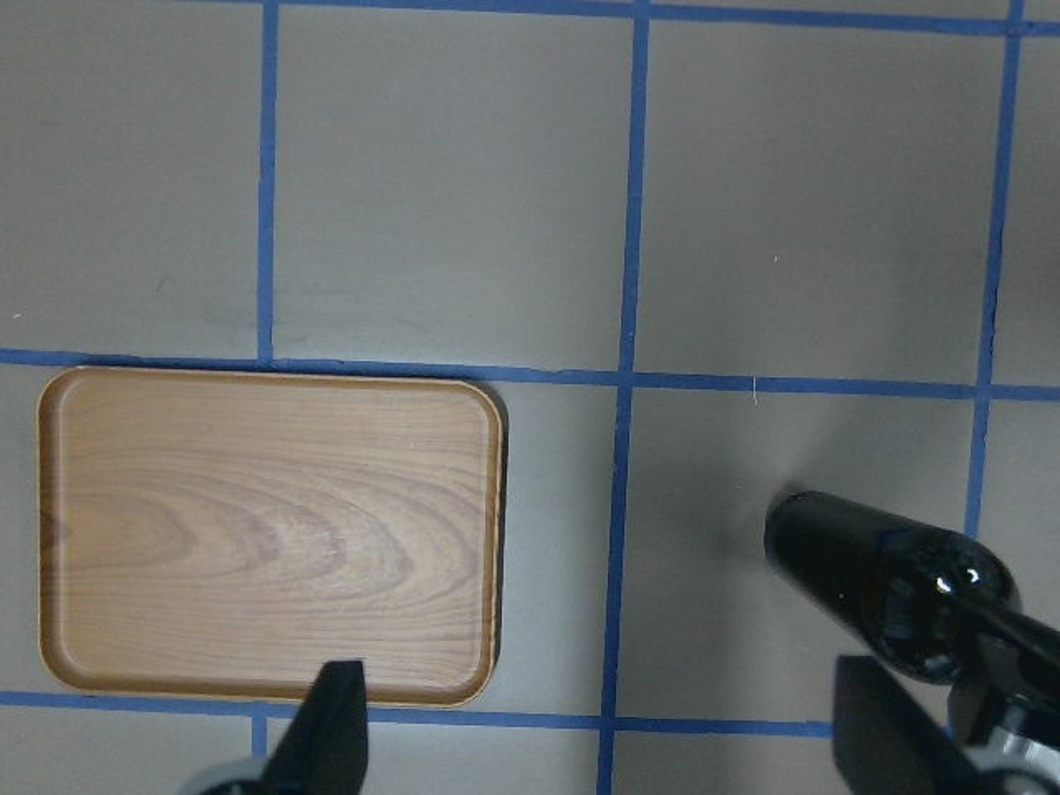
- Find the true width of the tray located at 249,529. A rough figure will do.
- About 31cm, judging by the image.
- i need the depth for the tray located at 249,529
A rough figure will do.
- Roughly 52cm.
